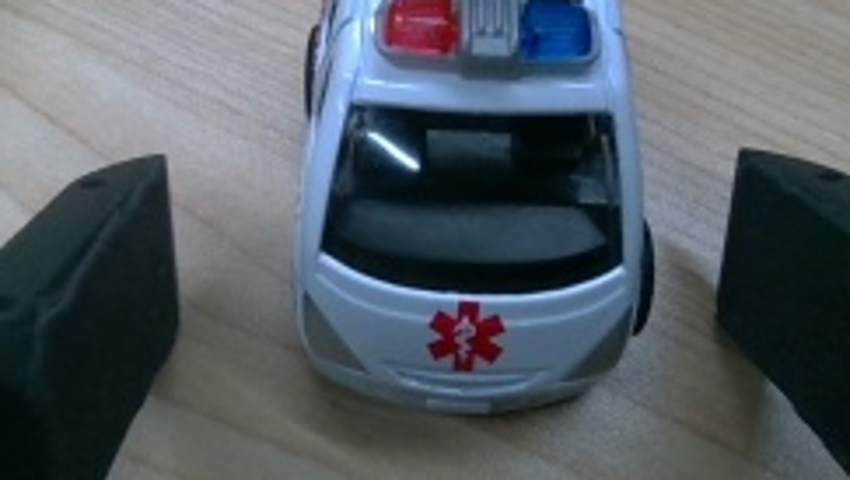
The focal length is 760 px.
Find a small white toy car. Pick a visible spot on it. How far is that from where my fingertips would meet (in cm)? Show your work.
Where the fingertips would meet: at (443, 201), depth ≈ 11.2 cm
Small white toy car: at (473, 257), depth ≈ 8.5 cm
Ahead = object depth - fingertip depth = 8.5 - 11.2 = -2.7 cm
Right of the fingertips ≈ 0.1 cm
Down from the fingertips ≈ 0.4 cm
Distance = √(ahead² + right² + down²) = √((-2.7)² + 0.1² + 0.4²) = 2.7 cm
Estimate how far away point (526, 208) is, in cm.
8.5
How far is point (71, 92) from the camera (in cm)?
12.1
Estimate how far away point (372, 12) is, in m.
0.079
